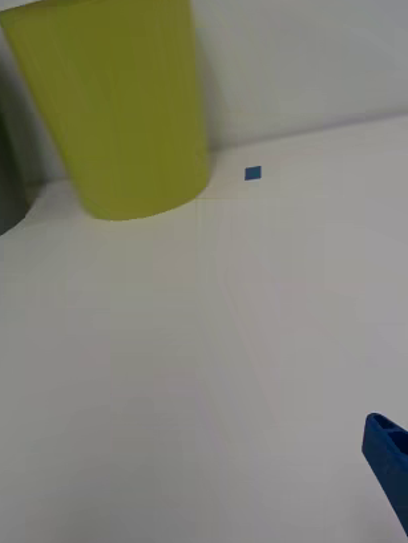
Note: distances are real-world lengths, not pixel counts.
### If I drew a straight line from the point at (364, 189) to the point at (137, 110), how long would it be?
about 23.6 cm

### The point at (399, 207) — depth?
about 47.9 cm

### What's the range from the camera to the point at (202, 384)?
about 33.4 cm

### how far apart the point at (202, 384) and the point at (161, 527)
about 9.9 cm

### From this vantage point, how far off is the point at (59, 462)?
about 30.0 cm

### Check: the point at (285, 161) nearer than 150 cm to camera?
yes

### Give me the range from the camera to the point at (364, 189).
about 52.5 cm

### In three-dimensional space, how far apart are the point at (59, 462) and the point at (399, 207)?
about 35.9 cm

